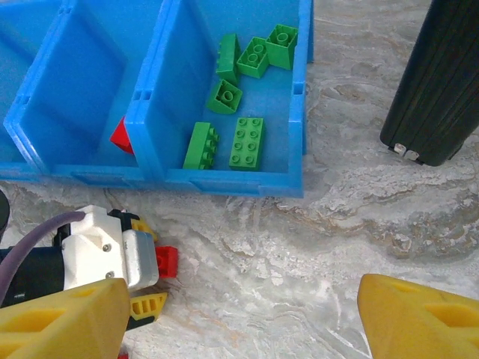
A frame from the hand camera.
<question>In image coordinates, is the green brick at (x=245, y=158) located right or left of the red lego at (x=167, y=254)?</question>
<answer>Right</answer>
<question>Which way across the photo must the red lego at (x=167, y=254) be dragged so that it reaches the long green lego at (x=281, y=41)? Answer right or left.</question>
<answer>Right</answer>
<question>Looking at the frame, which way is the red lego at (x=167, y=254) from the green brick at (x=245, y=158), up or down?</question>
<answer>Down</answer>
<question>Considering only vertical motion in the image, which direction moves the gripper toward the long green lego at (x=281, y=41)?</question>
<answer>Up</answer>
